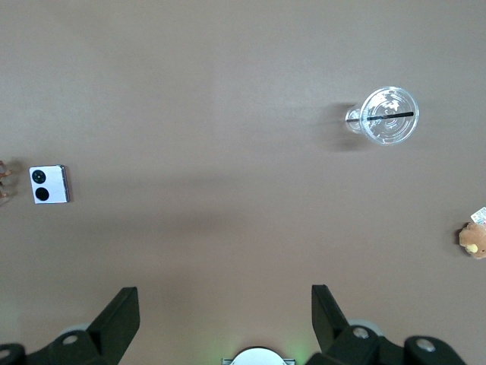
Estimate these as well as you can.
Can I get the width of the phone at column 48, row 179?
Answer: 0.082 m, roughly.
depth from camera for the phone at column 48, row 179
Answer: Looks like 0.655 m.
